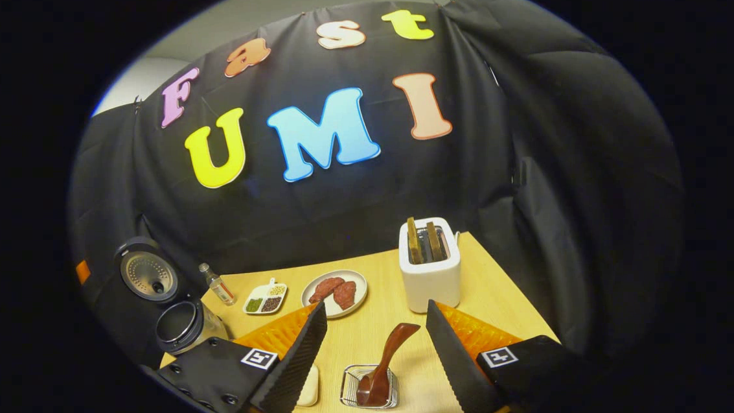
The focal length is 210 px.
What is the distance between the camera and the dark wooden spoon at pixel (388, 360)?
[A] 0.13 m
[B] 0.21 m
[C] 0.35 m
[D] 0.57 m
[B] 0.21 m
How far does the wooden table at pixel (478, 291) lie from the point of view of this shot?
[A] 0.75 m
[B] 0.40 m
[B] 0.40 m
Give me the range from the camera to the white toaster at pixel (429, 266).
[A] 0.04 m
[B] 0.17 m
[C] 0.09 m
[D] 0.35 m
[D] 0.35 m
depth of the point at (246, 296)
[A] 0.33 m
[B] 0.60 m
[B] 0.60 m
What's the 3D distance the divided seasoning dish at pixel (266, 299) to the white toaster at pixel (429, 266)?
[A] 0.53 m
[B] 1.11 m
[A] 0.53 m
